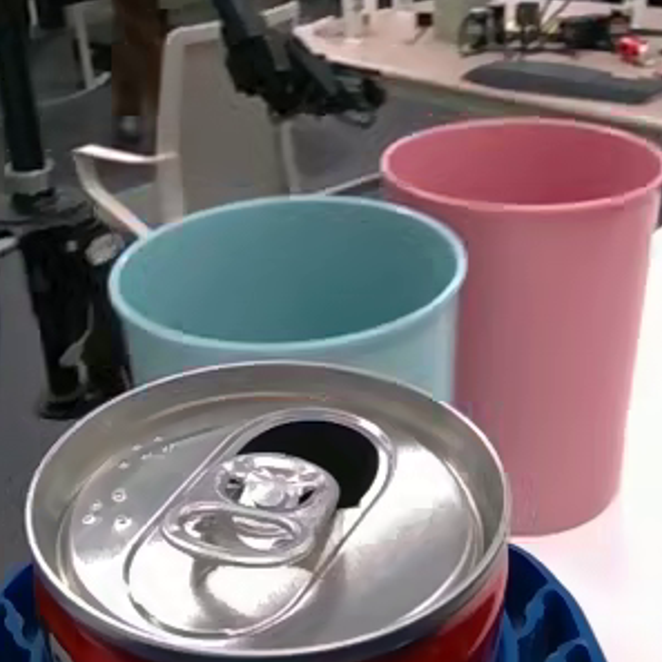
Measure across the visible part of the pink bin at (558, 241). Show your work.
Actual span ≈ 23.1 cm
Edge pixels: (508, 121), (621, 459)
Apparent span = √((621 - 508)² + (459 - 121)²) = 356 px
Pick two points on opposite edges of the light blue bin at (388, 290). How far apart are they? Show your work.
Actual span ≈ 15.4 cm
Edge pixels: (110, 282), (455, 302)
Apparent span = √((455 - 110)² + (302 - 282)²) = 346 px
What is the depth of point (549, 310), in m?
0.47
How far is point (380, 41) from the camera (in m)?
2.47
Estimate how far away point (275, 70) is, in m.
0.71
